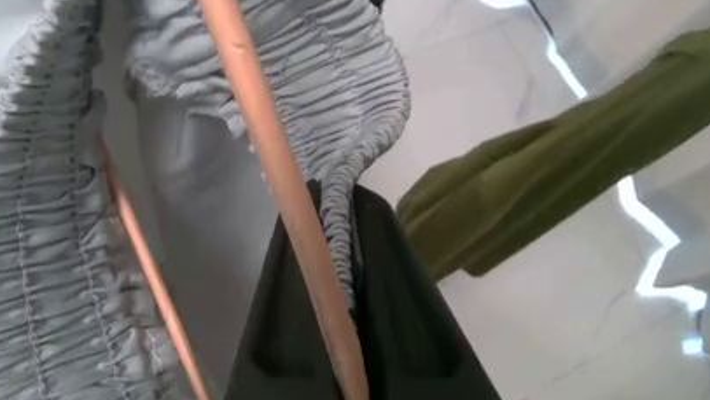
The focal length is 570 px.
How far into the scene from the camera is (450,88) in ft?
4.656

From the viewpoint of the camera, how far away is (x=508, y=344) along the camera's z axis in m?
1.231

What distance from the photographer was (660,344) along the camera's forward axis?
4.326ft

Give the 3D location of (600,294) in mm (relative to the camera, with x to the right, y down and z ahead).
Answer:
(546, 212, 1328)

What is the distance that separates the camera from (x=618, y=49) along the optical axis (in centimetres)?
134.7

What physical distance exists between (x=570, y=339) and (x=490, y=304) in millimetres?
191

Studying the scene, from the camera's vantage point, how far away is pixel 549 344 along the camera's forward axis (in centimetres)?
125.3

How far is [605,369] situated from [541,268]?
0.250m

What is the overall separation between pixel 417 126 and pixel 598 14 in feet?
1.561

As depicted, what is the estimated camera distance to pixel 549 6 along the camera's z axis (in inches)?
58.66

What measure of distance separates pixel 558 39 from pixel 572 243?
524mm

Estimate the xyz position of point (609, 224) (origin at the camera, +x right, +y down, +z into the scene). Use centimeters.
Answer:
(59.4, 5.8, 140.2)

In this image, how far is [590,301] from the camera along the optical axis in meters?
1.314

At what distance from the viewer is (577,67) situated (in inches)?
57.88

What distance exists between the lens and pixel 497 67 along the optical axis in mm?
1476

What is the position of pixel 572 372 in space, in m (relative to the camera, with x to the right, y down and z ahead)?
(0.458, 0.368, 1.245)
